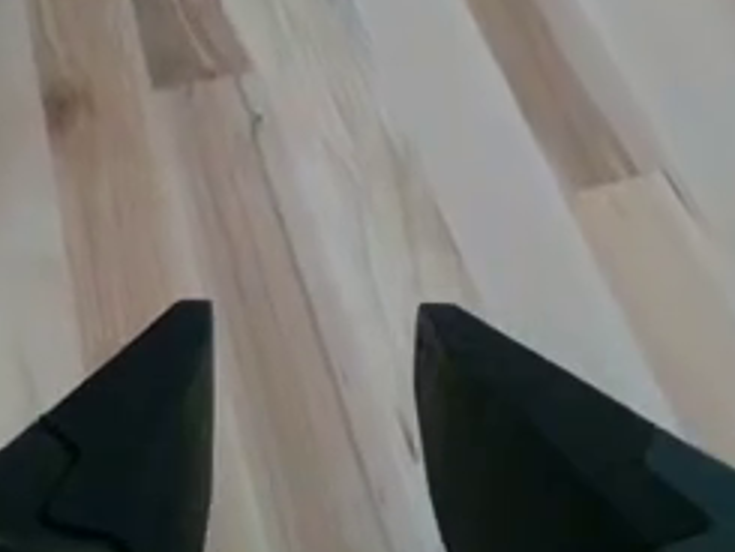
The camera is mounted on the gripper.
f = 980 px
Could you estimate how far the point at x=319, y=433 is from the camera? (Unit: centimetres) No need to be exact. 31 cm
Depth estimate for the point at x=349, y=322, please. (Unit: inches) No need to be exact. 13 in
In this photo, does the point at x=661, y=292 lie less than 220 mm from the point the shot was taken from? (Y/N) N
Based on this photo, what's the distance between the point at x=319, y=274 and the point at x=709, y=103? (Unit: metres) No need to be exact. 0.17 m
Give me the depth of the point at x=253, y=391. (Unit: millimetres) 316 mm
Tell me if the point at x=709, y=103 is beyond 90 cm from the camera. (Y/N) N
